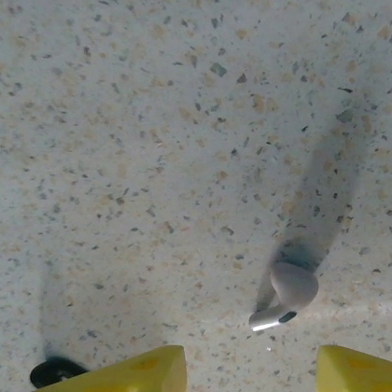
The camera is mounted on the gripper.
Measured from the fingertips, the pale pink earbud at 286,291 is 3.3 centimeters away.
